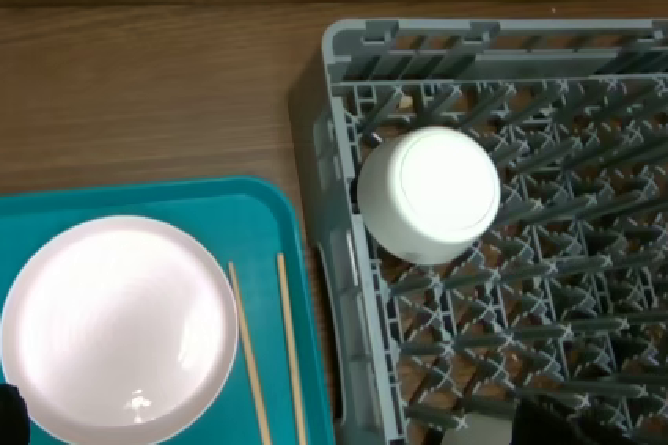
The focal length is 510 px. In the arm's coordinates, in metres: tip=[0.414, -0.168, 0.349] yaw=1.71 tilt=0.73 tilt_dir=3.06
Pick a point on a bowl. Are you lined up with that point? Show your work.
Bowl: at (118, 338)
Spot straight below the gripper: (189, 374)
Offset right in the image: about -0.060 m
Offset up in the image: about 0.029 m
Image right, in the arm's axes = (cos(yaw), sin(yaw)) = (cos(1.71), sin(1.71)) = (-0.139, 0.990)
Image up, in the arm's axes = (-sin(yaw), cos(yaw)) = (-0.990, -0.139)
Move = offset right * image right + offset up * image up = -0.060 * (-0.139, 0.990) + 0.029 * (-0.990, -0.139) = (-0.020, -0.063) m
Target = tip + move = (0.414, -0.168) + (-0.020, -0.063) = (0.394, -0.231) m
Length of the move = sqrt((-0.020)^2 + (-0.063)^2) = 0.066 m
Lined up (within 0.02 m)? 0.066 >= 0.02, so no
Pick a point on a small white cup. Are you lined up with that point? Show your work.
Small white cup: at (429, 184)
Spot straight below the gripper: (189, 374)
Offset right in the image: about 0.174 m
Offset up in the image: about 0.147 m
Image right, in the arm's axes = (cos(yaw), sin(yaw)) = (cos(1.71), sin(1.71)) = (-0.139, 0.990)
Image up, in the arm's axes = (-sin(yaw), cos(yaw)) = (-0.990, -0.139)
Move = offset right * image right + offset up * image up = 0.174 * (-0.139, 0.990) + 0.147 * (-0.990, -0.139) = (-0.170, 0.152) m
Target = tip + move = (0.414, -0.168) + (-0.170, 0.152) = (0.244, -0.016) m
Length of the move = sqrt((-0.170)^2 + 0.152^2) = 0.228 m
Lined up (within 0.02 m)? 0.228 >= 0.02, so no
